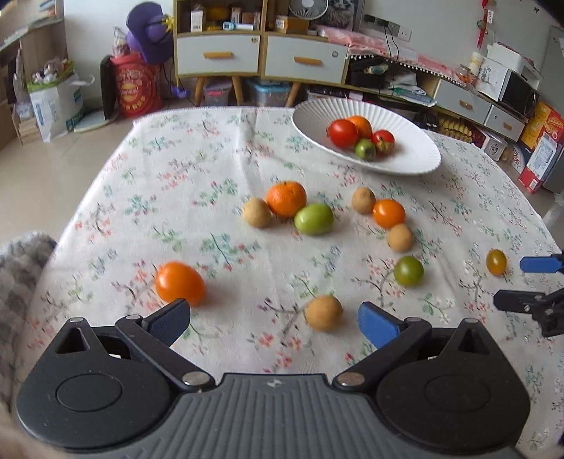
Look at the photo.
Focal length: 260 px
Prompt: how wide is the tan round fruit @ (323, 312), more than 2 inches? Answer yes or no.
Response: No

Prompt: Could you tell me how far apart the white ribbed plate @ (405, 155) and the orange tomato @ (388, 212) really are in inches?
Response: Approximately 5.7 inches

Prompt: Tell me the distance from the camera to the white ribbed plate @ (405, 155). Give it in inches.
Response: Approximately 12.7 inches

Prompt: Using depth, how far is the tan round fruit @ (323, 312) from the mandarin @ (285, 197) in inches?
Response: Approximately 4.3 inches

